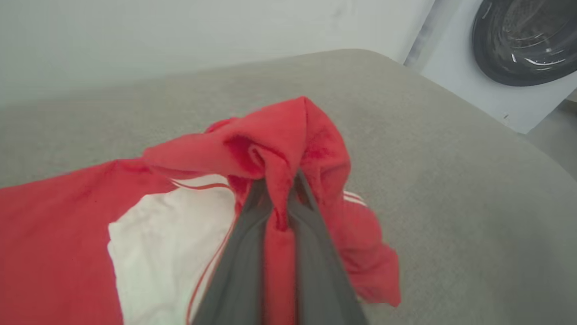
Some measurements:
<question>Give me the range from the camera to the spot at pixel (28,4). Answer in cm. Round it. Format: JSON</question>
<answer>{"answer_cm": 32}</answer>
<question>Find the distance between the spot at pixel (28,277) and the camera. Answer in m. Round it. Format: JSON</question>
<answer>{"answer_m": 0.14}</answer>
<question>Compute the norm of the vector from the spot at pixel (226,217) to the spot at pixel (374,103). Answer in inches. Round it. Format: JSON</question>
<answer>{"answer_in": 11}</answer>
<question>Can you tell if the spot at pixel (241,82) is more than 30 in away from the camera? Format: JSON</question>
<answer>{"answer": false}</answer>
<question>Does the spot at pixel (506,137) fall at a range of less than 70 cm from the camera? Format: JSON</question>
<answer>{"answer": true}</answer>
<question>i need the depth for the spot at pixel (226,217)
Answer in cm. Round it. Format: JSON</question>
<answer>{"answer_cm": 19}</answer>
